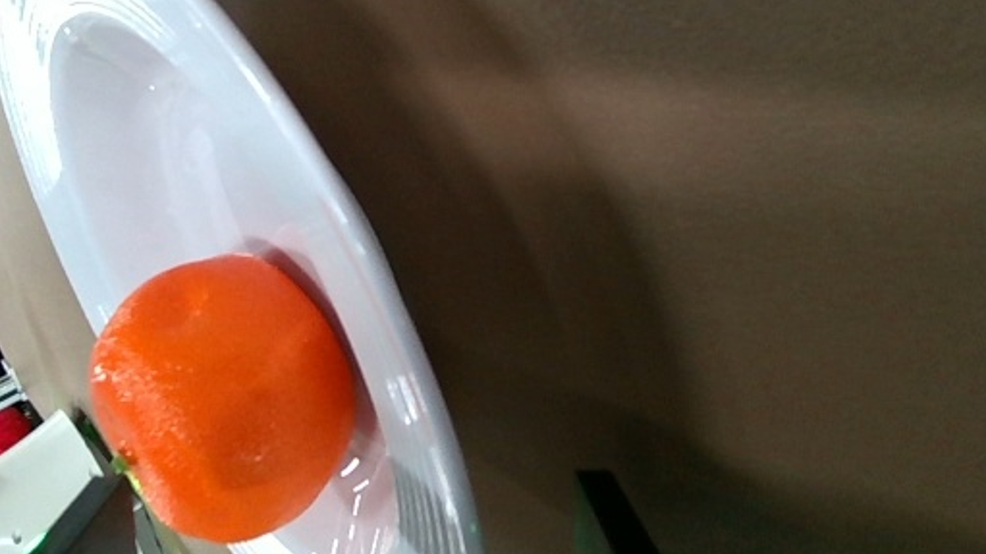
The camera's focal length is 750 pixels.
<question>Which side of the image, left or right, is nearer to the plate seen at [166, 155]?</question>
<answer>left</answer>
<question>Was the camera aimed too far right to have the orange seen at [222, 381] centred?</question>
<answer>yes</answer>
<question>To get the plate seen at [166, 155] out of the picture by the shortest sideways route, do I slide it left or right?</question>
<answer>left</answer>
